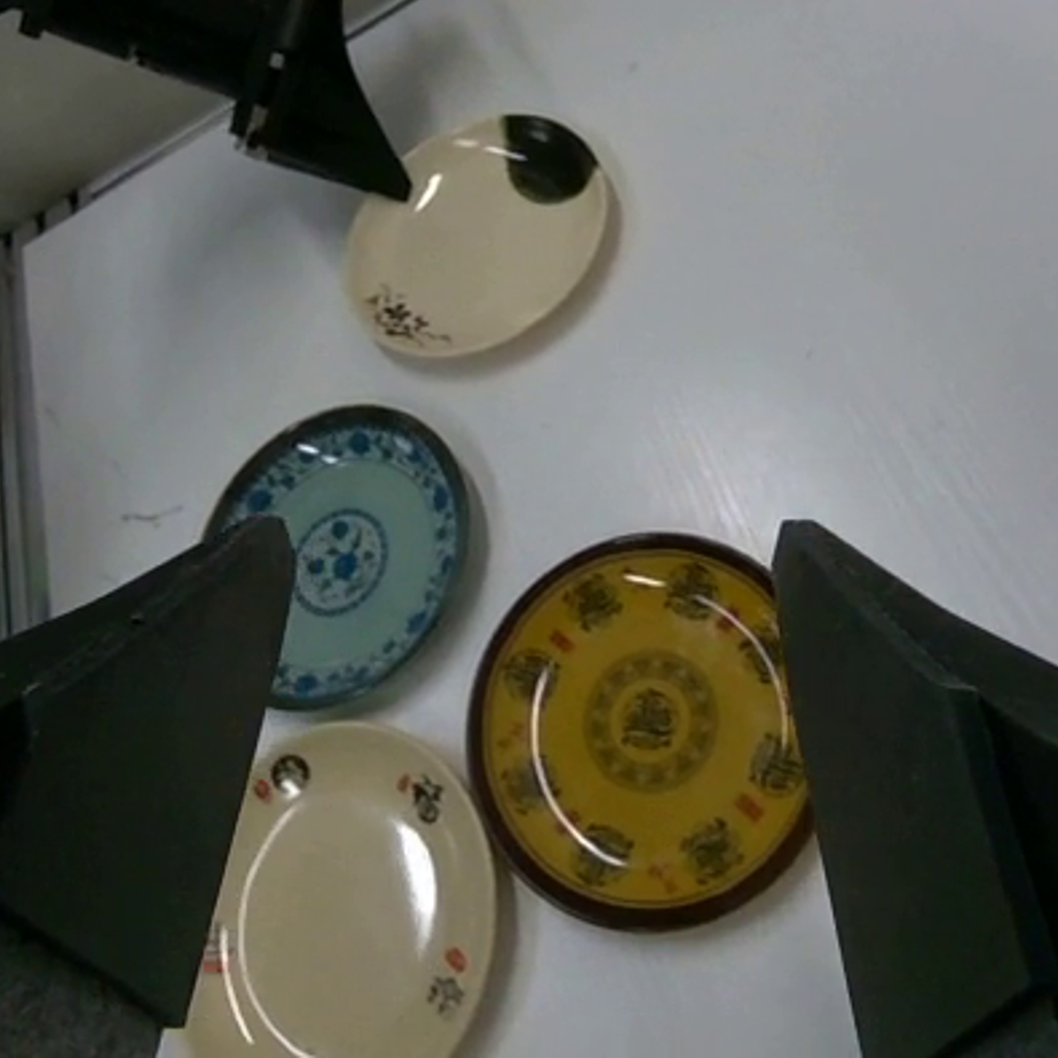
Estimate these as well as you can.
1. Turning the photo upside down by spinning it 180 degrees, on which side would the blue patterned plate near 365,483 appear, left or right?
right
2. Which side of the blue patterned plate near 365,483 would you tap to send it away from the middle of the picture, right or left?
right
